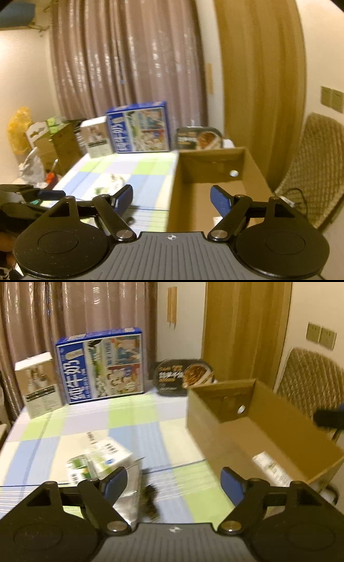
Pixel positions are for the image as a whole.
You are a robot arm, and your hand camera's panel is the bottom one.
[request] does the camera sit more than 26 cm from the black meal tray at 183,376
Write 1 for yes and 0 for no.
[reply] 1
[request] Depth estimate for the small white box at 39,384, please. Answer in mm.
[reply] 512 mm
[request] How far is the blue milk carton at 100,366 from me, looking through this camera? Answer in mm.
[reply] 580 mm
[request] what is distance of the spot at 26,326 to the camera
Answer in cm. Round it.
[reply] 103 cm
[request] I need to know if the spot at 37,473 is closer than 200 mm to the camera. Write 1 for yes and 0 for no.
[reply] 0
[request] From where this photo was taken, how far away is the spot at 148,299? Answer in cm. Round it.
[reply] 125 cm
